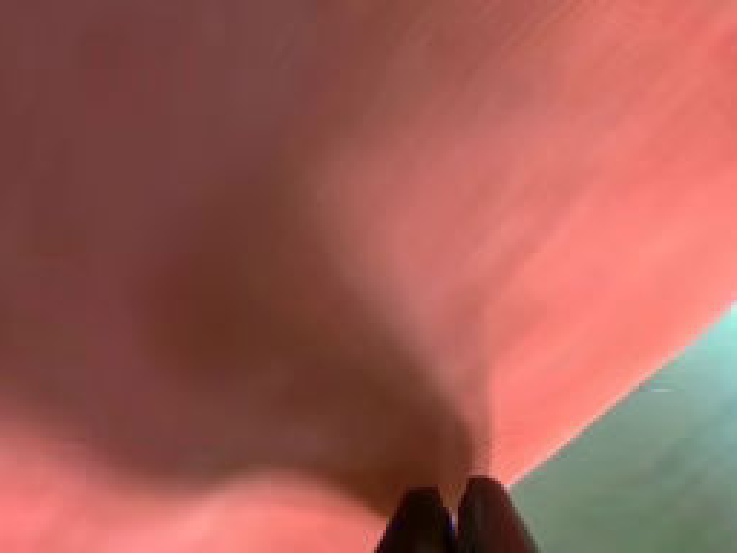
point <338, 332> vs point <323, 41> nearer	point <323, 41>
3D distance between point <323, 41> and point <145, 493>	2 inches
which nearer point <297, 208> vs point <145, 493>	point <297, 208>
